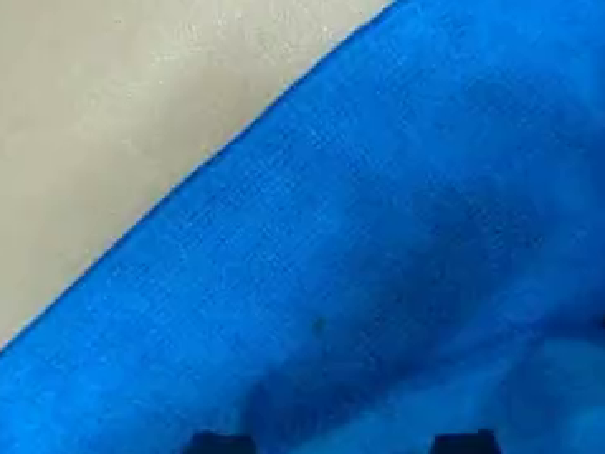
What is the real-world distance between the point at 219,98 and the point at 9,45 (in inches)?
1.99

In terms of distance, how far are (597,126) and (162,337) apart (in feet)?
0.41

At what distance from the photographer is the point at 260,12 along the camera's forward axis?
160 millimetres

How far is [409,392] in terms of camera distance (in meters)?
0.17

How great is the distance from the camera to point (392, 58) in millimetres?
156

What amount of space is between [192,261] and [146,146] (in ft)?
0.10

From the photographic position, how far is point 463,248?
162 millimetres

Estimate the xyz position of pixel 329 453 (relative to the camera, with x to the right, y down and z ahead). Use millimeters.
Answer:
(8, 62, 172)

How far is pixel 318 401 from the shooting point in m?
0.17

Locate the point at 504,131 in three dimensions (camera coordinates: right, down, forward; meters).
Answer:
(0.051, -0.024, 0.156)

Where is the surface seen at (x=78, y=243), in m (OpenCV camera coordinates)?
(-0.057, 0.004, 0.172)

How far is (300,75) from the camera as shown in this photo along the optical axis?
0.531 ft

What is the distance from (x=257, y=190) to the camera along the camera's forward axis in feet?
0.54

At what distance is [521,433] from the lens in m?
0.17

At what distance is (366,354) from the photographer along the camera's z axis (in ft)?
0.55

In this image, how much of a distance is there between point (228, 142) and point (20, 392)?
0.09 meters

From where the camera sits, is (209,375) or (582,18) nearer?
(582,18)

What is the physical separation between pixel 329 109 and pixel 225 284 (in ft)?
0.17

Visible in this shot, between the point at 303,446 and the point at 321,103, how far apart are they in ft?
0.30
